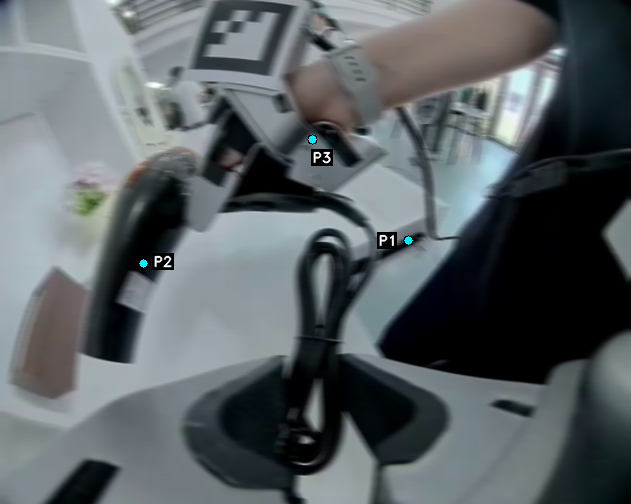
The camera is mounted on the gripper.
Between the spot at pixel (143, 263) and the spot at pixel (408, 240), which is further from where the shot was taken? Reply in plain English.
Between the spot at pixel (408, 240) and the spot at pixel (143, 263), the greater distance from the camera belongs to the spot at pixel (408, 240).
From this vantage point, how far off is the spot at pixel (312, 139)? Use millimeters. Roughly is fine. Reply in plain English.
The distance from the camera to the spot at pixel (312, 139) is 118 mm.
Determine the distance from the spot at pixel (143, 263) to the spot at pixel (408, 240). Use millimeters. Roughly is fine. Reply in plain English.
The distance from the spot at pixel (143, 263) to the spot at pixel (408, 240) is 393 mm.
